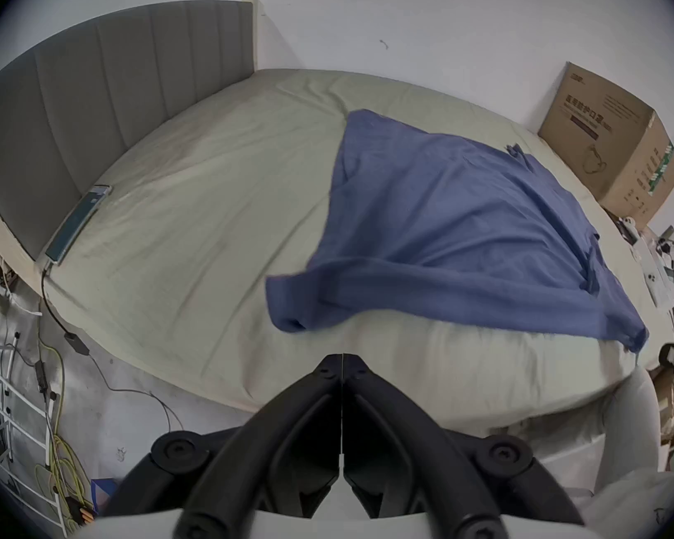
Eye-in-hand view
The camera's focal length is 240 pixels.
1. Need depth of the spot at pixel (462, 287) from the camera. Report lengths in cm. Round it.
19
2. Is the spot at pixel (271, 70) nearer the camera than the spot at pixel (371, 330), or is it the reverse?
spot at pixel (371, 330)
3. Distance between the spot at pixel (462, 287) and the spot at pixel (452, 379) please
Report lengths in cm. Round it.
8
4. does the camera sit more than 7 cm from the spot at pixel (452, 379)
yes
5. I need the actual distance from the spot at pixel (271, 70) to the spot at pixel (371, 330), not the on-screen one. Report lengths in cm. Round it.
115
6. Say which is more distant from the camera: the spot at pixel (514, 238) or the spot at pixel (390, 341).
spot at pixel (514, 238)
